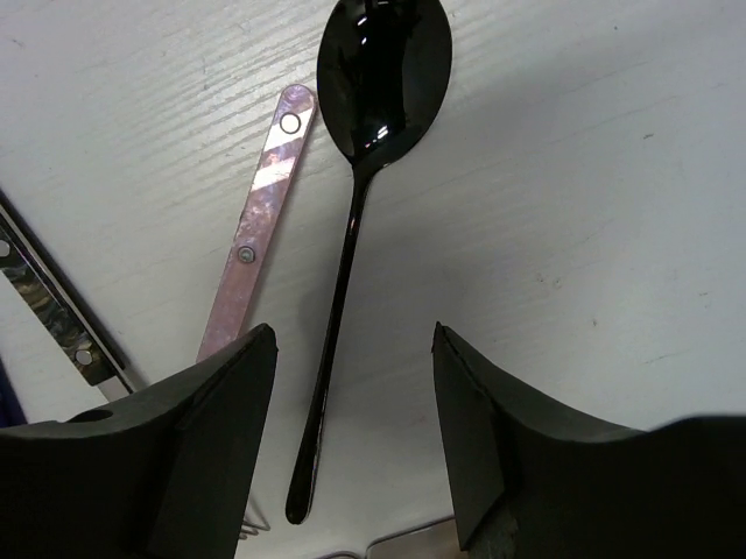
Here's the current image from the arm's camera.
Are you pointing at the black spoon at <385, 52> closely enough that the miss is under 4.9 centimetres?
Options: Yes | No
No

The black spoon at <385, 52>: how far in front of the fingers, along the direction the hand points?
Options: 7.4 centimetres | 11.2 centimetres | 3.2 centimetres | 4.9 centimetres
4.9 centimetres

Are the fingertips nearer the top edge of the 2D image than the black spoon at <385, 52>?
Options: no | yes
no

